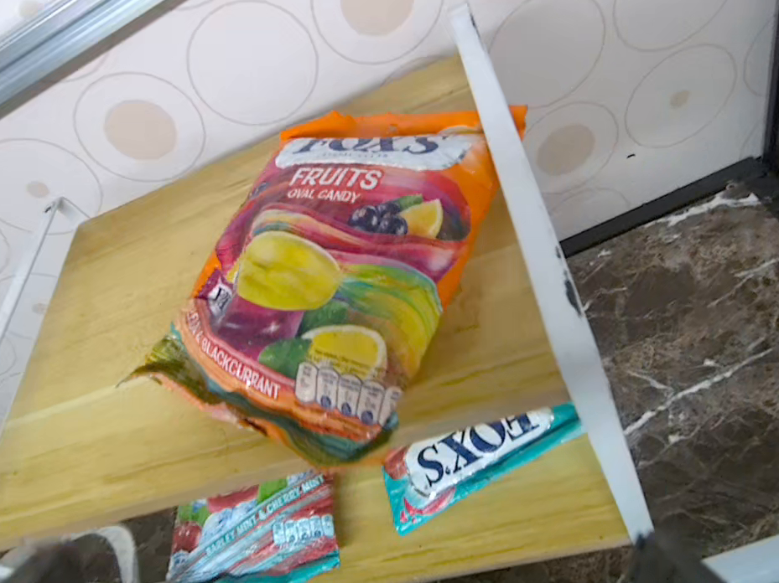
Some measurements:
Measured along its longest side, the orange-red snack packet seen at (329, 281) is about 15.1 cm.
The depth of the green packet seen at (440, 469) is 34.1 cm.
